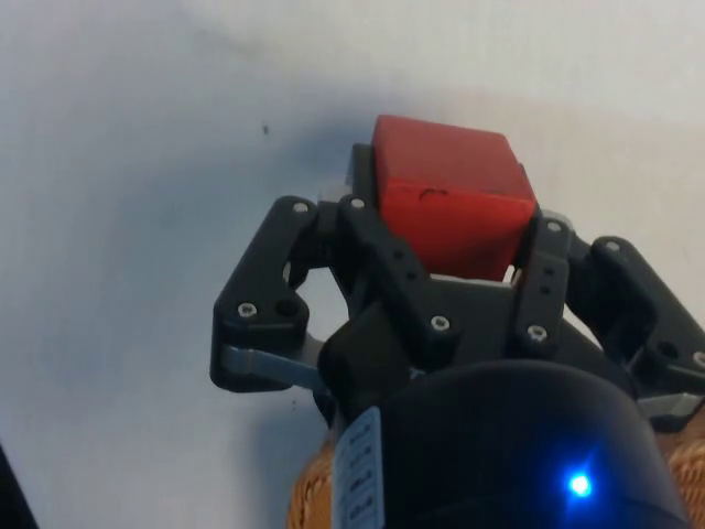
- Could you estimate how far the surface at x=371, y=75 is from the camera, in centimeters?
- about 28.8 centimeters
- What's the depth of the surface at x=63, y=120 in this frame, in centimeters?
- about 29.0 centimeters
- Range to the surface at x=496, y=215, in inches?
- about 7.4 inches
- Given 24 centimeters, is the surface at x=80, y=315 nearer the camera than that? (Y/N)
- N
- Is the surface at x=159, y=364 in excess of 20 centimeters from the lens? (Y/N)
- Y
